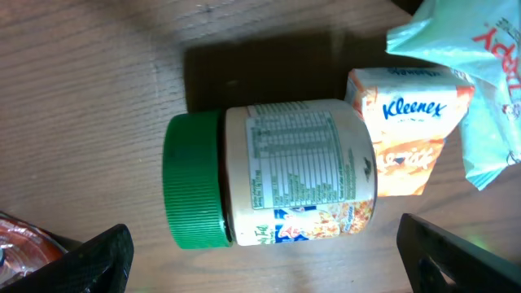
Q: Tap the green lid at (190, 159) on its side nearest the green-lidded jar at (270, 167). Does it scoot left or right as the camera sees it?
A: left
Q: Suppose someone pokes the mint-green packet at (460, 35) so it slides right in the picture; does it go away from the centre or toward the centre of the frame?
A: away from the centre
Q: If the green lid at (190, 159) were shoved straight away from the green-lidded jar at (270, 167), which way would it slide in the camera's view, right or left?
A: left
